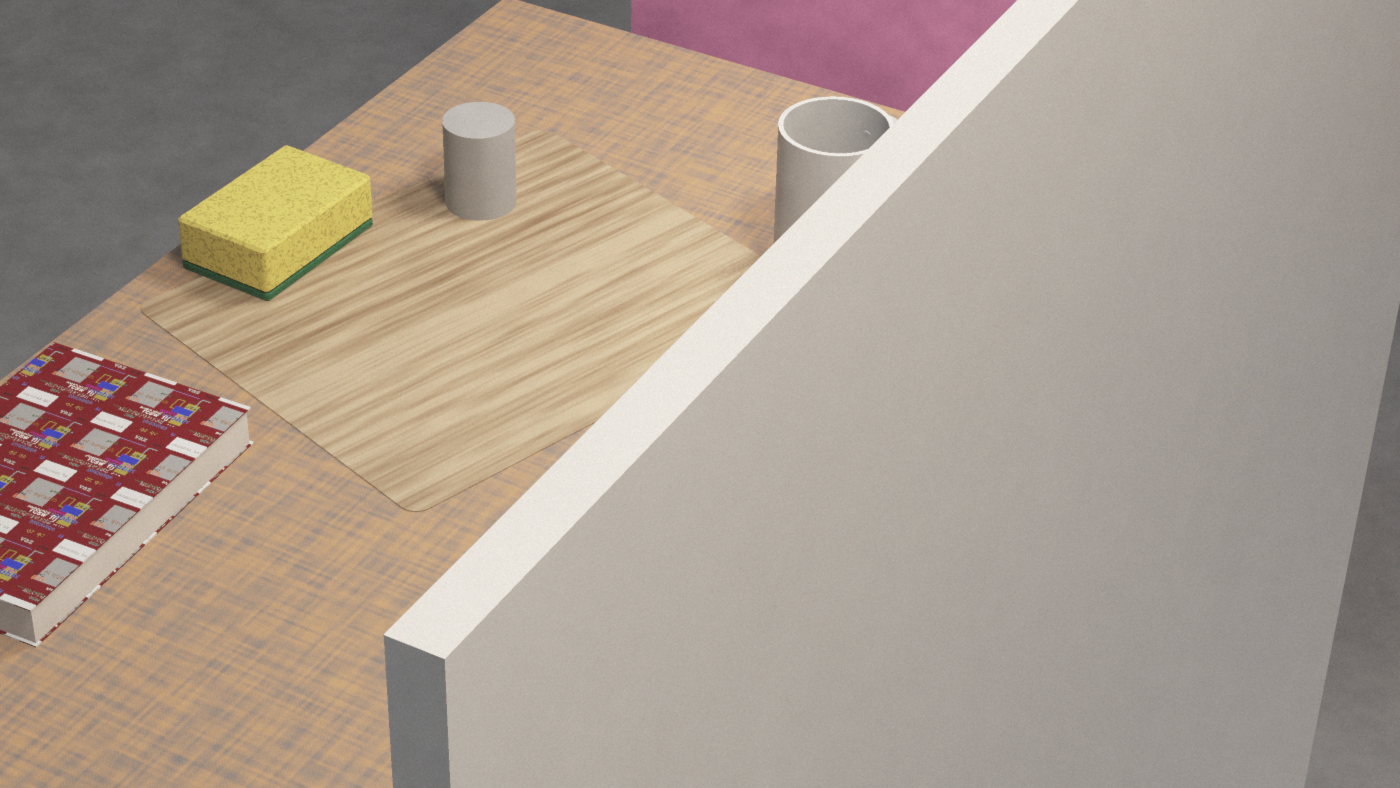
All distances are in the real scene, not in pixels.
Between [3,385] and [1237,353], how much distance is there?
2.327ft

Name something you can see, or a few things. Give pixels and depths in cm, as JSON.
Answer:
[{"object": "sponge", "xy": [276, 222], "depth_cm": 178.5}]

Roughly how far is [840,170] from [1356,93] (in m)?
0.317

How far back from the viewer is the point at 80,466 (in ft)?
5.248

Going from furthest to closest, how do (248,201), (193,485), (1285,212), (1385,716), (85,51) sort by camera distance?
(85,51) > (1385,716) > (248,201) > (193,485) > (1285,212)

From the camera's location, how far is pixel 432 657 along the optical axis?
2.541ft

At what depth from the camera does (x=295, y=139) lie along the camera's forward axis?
10.491ft

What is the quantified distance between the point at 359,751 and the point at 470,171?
508 millimetres

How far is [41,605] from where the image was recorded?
1.509 meters

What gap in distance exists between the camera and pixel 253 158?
10.376ft

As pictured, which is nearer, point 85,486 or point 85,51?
point 85,486

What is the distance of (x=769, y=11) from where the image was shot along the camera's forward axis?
7.428 ft

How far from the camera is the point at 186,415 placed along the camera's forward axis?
164.0 centimetres

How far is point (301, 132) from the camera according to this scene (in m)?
3.210

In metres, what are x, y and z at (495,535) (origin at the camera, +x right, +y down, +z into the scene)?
(-0.059, 0.041, 0.816)

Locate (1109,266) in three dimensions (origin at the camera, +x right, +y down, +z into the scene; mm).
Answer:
(178, -56, 1238)

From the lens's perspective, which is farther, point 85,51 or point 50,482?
point 85,51

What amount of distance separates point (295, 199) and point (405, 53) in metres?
1.582
